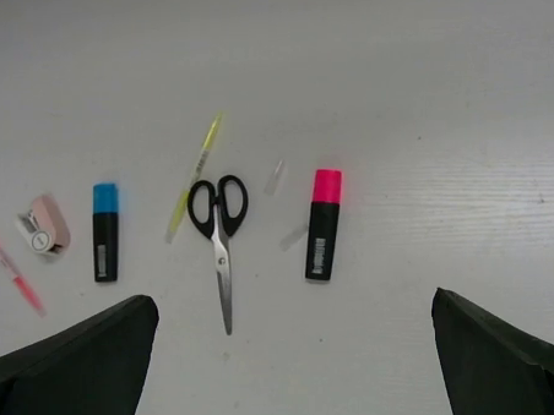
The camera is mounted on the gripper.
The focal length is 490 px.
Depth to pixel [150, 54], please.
0.576 m.

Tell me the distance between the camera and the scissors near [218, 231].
0.490 m.

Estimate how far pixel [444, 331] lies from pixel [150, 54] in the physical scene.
0.526 m.

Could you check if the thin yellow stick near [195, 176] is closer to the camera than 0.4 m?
Nope.

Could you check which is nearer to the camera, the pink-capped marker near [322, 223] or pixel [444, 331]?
Pixel [444, 331].

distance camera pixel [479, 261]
0.418 m.

